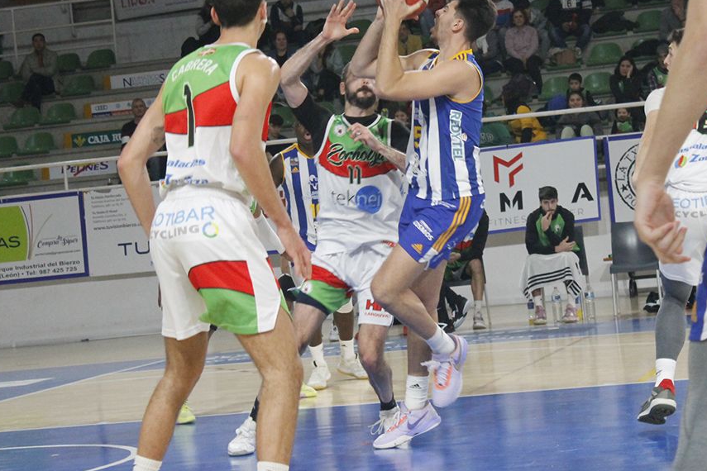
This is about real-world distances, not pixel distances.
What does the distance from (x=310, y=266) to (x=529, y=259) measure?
8.68 meters

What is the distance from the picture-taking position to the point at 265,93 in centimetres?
384

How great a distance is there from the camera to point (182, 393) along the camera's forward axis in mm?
4004

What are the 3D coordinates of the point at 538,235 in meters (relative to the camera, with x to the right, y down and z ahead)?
(2.08, -0.01, 12.44)

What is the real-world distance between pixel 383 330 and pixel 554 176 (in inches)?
326

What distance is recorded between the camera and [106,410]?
798 centimetres

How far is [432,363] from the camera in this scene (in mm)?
5910

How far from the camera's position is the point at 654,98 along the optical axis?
5433 millimetres

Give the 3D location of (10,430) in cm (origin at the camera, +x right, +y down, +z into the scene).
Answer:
(-230, 131, 747)

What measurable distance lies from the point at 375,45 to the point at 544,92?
1082 centimetres

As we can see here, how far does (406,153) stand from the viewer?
19.5ft

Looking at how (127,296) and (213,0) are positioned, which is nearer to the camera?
(213,0)

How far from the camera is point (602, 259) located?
14.0 meters

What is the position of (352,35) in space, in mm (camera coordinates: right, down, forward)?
(-13, -3288, 18157)

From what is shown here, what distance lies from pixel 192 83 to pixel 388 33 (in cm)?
133

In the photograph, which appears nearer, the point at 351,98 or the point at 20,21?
the point at 351,98

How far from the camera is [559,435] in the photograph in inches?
216

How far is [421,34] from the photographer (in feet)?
56.1

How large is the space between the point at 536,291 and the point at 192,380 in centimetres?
857

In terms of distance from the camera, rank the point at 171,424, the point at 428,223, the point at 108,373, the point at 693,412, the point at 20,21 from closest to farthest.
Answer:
the point at 693,412 < the point at 171,424 < the point at 428,223 < the point at 108,373 < the point at 20,21

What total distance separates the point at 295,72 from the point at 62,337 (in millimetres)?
10941

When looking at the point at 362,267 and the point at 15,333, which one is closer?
the point at 362,267

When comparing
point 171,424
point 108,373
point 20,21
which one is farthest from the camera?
point 20,21
